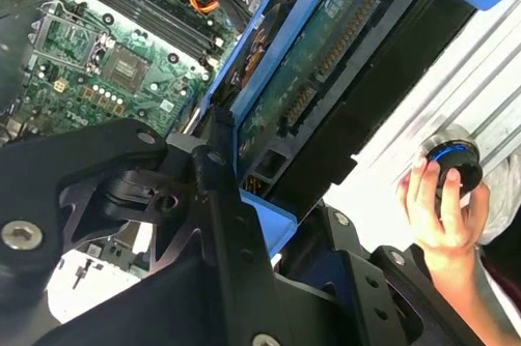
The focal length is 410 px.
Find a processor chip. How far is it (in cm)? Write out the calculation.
Pixel: (125, 68)
Opposite edges: (107, 58), (143, 79)
Size in pixels = √((143 - 107)² + (79 - 58)²) = 42 px
Actual size ≈ 4.3 cm
Distance from the camera = focal length × actual size / size in pixels = 410 × 4.3 / 42 = 42.0 cm
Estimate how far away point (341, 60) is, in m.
0.10
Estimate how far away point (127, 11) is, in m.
0.41
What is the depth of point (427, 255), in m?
0.57
